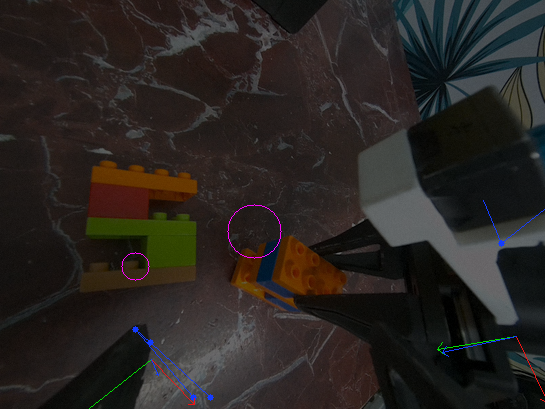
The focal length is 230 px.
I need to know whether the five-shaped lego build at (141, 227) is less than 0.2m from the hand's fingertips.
yes
